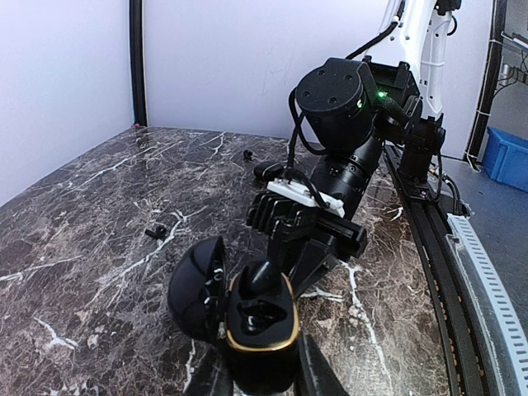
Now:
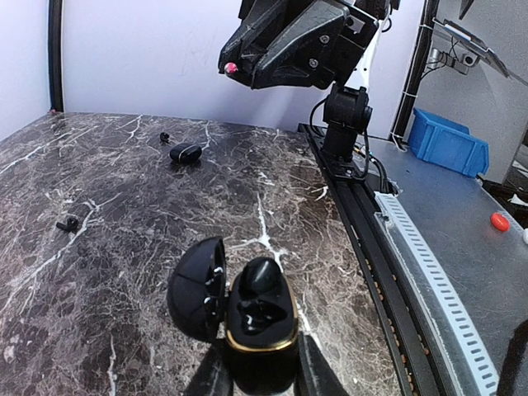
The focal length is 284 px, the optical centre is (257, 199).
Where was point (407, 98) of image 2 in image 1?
[481, 117]
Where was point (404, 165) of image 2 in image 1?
[477, 186]
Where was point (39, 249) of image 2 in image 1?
[128, 252]
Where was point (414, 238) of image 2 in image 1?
[482, 261]
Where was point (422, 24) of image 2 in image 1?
[492, 39]
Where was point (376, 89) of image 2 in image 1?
[451, 107]
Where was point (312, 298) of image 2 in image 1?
[380, 313]
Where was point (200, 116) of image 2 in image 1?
[281, 135]
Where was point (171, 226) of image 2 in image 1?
[254, 239]
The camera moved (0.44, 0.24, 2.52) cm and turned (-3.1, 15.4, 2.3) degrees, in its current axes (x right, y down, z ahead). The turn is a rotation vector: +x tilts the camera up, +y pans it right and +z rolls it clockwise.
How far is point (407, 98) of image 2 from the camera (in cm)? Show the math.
Same point in image 1: (481, 117)
Lens distortion: too large to triangulate
Estimated depth ~ 68.7 cm
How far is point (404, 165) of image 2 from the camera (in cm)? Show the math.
Same point in image 1: (477, 186)
Lens distortion: too large to triangulate
Estimated depth ~ 61.5 cm
